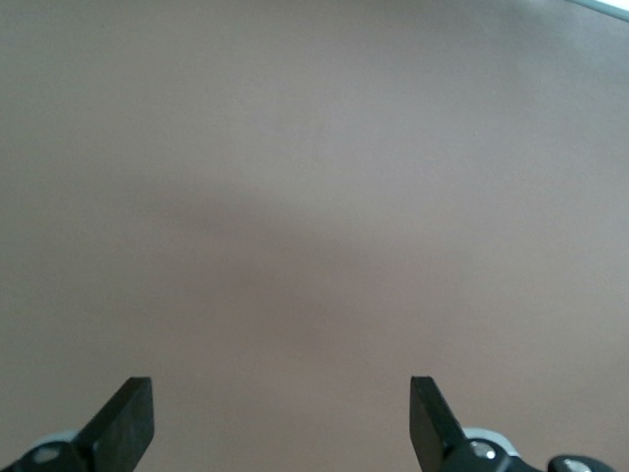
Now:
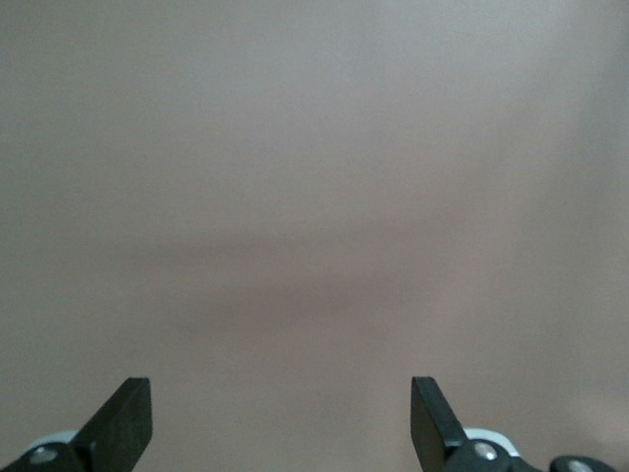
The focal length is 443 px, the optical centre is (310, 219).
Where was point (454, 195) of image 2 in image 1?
[503, 422]
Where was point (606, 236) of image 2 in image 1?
out of view
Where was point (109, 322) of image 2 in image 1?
[48, 410]
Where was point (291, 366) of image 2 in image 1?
out of view
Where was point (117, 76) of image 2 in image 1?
[168, 146]
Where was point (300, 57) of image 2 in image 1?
[385, 202]
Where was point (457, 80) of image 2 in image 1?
[558, 294]
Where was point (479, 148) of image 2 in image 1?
[554, 380]
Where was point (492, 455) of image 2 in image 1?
on the gripper
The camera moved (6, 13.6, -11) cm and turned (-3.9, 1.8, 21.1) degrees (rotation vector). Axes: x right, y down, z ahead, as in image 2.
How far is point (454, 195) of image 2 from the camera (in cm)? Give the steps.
Same point in image 1: (503, 422)
Lens distortion: small
Without the rotation = (503, 422) rotated by (3.9, -1.8, -21.1) degrees = (535, 308)
Shift in y = 308 - 195 = 113 px
Pixels from centre = 308 - 219 = 89 px
Depth = (focal length * move down - pixels from centre * move ahead) / shift = (443 * 13.6 - 89 * (-11)) / 113 = (6024.8 - (-979)) / 113 = 7003.8 / 113 = 62.0 cm
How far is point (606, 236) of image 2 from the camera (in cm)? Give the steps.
Same point in image 1: out of view, so can't triangulate
Depth by eye: about 64.4 cm
